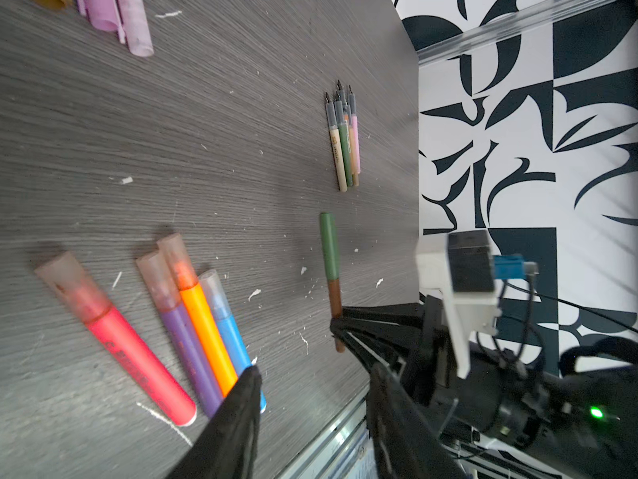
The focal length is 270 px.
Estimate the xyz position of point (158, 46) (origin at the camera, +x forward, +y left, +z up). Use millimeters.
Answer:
(177, 111, 125)

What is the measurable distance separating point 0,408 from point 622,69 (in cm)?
99.7

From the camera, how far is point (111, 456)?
164mm

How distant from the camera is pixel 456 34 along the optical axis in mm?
709

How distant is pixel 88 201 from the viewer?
0.15m

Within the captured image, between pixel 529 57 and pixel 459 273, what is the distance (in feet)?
2.55

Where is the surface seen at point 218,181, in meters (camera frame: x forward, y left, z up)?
(0.219, 0.084, 0.046)

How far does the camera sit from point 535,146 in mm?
649

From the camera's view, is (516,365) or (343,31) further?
(343,31)

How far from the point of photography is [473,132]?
28.43 inches

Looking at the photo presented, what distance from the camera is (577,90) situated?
60.5 centimetres

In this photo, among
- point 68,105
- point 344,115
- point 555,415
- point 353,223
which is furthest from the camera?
point 353,223

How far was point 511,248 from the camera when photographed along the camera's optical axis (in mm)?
678

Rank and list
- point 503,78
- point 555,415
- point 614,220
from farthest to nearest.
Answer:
point 503,78 > point 614,220 > point 555,415

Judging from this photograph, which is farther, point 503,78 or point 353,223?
point 503,78

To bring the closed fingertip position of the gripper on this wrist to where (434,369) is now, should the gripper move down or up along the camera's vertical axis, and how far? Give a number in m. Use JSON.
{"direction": "down", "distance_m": 0.044}

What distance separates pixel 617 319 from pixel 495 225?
0.28 meters

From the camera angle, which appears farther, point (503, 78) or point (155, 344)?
point (503, 78)

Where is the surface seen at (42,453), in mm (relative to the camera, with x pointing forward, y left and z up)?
(139, 142, -102)

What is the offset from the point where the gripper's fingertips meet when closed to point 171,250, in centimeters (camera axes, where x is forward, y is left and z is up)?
(8.3, 9.7, 4.1)

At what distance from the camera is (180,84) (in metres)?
0.19

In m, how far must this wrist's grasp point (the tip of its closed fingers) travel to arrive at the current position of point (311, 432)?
0.29

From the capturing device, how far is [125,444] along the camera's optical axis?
17.0 centimetres

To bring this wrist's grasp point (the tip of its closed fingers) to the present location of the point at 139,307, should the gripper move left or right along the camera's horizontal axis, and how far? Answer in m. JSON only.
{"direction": "left", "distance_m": 0.115}

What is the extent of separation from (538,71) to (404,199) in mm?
440

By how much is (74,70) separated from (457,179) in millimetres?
798

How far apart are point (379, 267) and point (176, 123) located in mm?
404
